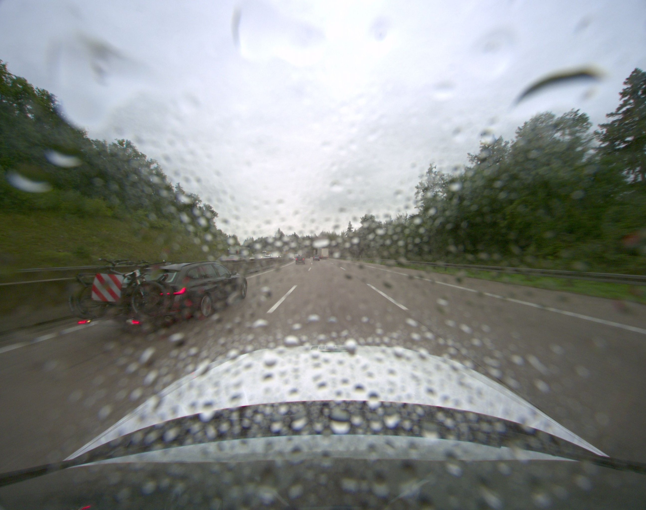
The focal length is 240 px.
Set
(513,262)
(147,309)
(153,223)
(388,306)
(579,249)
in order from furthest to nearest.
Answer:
(153,223) > (513,262) > (579,249) > (388,306) > (147,309)

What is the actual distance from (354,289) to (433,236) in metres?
25.9

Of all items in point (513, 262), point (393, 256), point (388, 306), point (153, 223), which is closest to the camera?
point (388, 306)

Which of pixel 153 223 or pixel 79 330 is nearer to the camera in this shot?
pixel 79 330

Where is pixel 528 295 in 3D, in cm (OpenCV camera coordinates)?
(708, 145, 853)

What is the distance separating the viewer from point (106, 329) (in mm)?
3556

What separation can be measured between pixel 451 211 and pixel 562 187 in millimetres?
8382

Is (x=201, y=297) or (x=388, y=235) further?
(x=388, y=235)

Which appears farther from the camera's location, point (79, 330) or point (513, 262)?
point (513, 262)

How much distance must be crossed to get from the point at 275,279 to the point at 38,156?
42.4 feet

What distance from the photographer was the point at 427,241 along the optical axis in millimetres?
35277

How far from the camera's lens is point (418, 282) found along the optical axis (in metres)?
13.0

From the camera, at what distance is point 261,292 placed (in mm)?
10186

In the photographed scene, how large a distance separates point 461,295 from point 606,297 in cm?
437

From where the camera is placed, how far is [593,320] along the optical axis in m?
5.24

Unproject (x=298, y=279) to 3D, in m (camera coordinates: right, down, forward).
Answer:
(-1.89, 1.65, 15.69)

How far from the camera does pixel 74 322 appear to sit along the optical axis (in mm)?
3201

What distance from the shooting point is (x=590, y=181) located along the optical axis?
46.6ft

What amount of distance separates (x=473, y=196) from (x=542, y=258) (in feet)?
26.7

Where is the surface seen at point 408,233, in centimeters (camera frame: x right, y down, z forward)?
(1290, -308, 3836)

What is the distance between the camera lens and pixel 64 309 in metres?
3.13

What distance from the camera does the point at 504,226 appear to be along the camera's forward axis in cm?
1824

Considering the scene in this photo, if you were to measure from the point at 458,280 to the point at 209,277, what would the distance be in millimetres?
12610
